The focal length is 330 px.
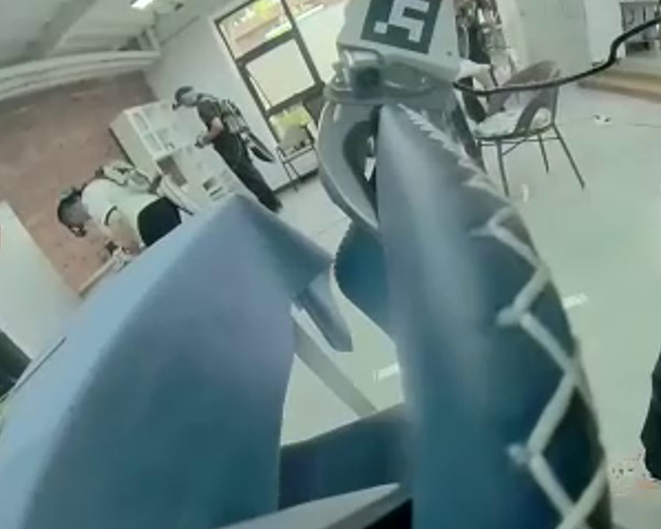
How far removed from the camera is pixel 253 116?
197.70 inches

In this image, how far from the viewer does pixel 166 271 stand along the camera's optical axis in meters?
0.374

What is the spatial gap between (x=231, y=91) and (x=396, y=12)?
5.399 meters

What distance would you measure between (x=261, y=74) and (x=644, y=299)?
538.4 cm

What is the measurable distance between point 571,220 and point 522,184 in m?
0.553

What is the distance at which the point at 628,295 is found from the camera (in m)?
0.835

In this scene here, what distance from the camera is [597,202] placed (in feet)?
4.262

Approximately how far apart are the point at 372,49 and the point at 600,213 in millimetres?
1592

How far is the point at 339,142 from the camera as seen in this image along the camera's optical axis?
24.6 centimetres

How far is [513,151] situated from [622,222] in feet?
4.363

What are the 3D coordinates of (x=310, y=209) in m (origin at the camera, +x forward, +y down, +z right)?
(3.756, -0.591, -0.222)

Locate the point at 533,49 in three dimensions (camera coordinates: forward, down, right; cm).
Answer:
(326.4, -276.6, 218.8)

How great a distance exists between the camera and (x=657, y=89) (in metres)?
1.882

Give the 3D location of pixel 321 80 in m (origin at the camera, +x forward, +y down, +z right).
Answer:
(4.711, -2.581, -0.255)

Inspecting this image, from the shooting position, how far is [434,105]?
0.244m

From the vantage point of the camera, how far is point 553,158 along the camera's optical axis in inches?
73.47

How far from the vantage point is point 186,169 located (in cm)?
457.8

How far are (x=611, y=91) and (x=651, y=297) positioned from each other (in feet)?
9.956
